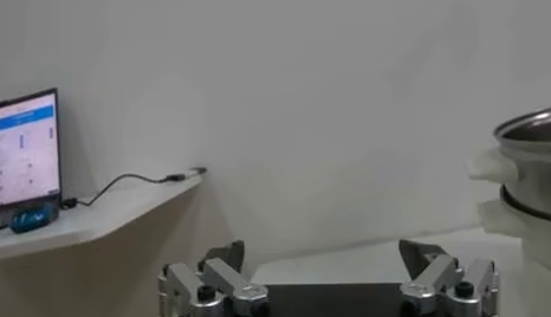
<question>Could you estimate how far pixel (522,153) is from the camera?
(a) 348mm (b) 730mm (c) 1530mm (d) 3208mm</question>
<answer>(a)</answer>
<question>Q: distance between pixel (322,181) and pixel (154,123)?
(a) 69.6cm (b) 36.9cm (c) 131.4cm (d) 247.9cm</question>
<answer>(b)</answer>
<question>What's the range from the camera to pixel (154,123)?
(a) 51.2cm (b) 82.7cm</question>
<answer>(b)</answer>
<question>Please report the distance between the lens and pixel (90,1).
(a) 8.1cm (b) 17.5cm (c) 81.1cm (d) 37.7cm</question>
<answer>(c)</answer>
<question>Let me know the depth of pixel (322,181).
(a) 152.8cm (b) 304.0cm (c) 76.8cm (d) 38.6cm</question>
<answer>(c)</answer>
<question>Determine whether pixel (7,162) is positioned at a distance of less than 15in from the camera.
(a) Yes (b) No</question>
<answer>(b)</answer>
